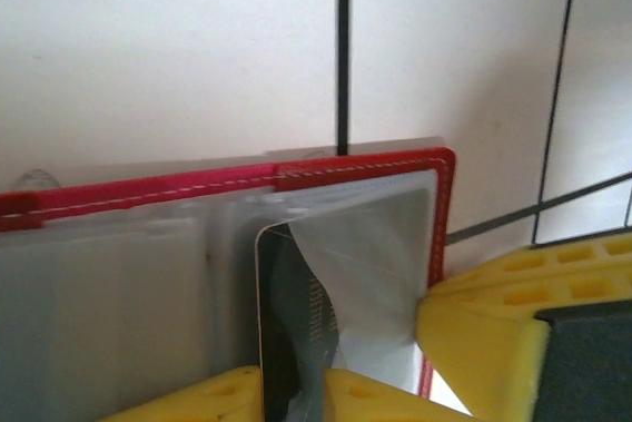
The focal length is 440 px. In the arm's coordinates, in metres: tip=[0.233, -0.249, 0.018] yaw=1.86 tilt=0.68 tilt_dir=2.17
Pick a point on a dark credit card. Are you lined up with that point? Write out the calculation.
Dark credit card: at (287, 314)
Spot straight below the gripper: (286, 382)
Error right in the image ≈ 0.001 m
Error up in the image ≈ 0.015 m
Image right, in the arm's axes = (cos(yaw), sin(yaw)) = (cos(1.86), sin(1.86)) = (-0.285, 0.958)
Image up, in the arm's axes = (-sin(yaw), cos(yaw)) = (-0.958, -0.285)
Move = error right * image right + error up * image up = 0.001 * (-0.285, 0.958) + 0.015 * (-0.958, -0.285) = (-0.015, -0.003) m
Target = tip + move = (0.233, -0.249) + (-0.015, -0.003) = (0.218, -0.252) m
Distance to move = sqrt((-0.015)^2 + (-0.003)^2) = 0.015 m
Lined up (within 0.02 m)? 0.015 < 0.02, so yes
